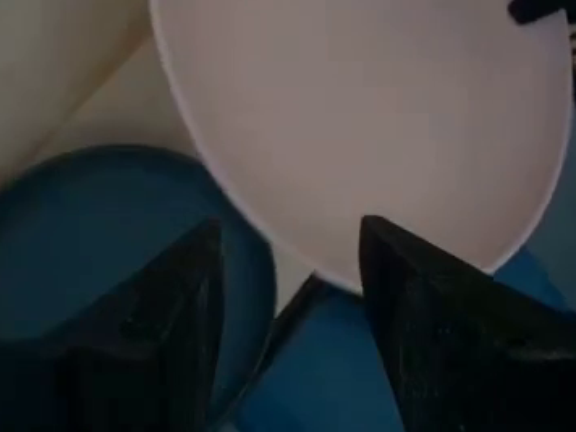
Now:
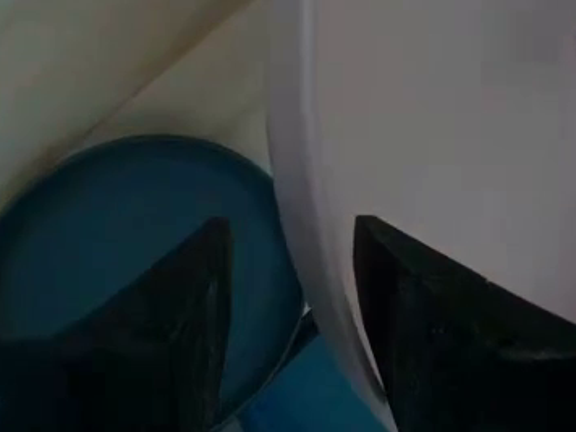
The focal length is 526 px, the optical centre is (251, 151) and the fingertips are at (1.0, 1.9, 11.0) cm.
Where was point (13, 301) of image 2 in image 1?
out of view
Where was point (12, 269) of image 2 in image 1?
out of view
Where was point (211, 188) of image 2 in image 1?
[168, 193]
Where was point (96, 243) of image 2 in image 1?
[58, 258]
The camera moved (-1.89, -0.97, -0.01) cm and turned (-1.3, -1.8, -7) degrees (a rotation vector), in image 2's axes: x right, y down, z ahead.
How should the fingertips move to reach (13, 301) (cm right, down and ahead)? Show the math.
In image 1: out of view, so can't triangulate
Estimated depth ≈ 28.3 cm
Right of the camera = (x - centre x) * depth / focal length = (13 - 251) * 28.3 / 526 = -12.8 cm
Down from the camera = (y - centre y) * depth / focal length = (301 - 151) * 28.3 / 526 = 8.1 cm
Offset = (right, down, depth) - fingertips = (-12.8, 8.1, 28.3) - (1.0, 1.9, 11.0) = (-13.8, 6.2, 17.3) cm
Between the fingers? no
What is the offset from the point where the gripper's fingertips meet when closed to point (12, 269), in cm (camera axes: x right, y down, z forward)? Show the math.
In image 1: out of view, so can't triangulate
Estimated depth ≈ 27.9 cm
Right of the camera = (x - centre x) * depth / focal length = (12 - 251) * 27.9 / 526 = -12.7 cm
Down from the camera = (y - centre y) * depth / focal length = (269 - 151) * 27.9 / 526 = 6.3 cm
Offset = (right, down, depth) - fingertips = (-12.7, 6.3, 27.9) - (1.0, 1.9, 11.0) = (-13.7, 4.4, 16.9) cm
Between the fingers? no
